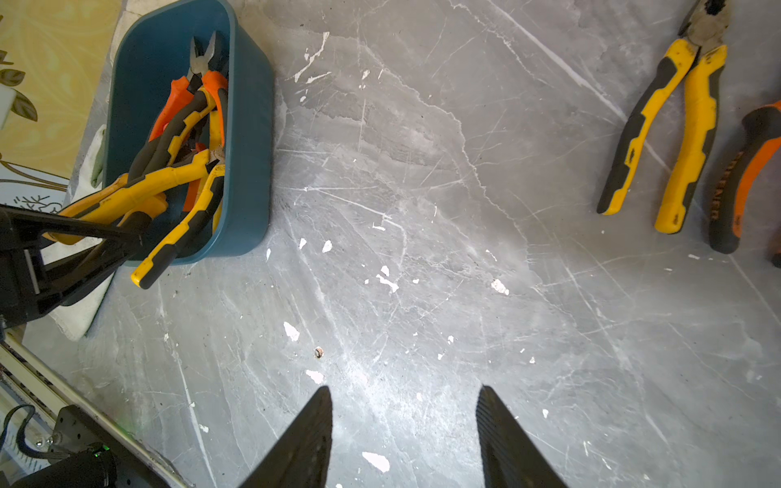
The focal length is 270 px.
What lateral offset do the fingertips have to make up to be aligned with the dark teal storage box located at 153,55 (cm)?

left 27.3 cm

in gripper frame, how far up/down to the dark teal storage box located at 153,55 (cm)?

up 12.8 cm

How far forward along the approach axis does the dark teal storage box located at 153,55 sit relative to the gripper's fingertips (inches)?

11.5 in

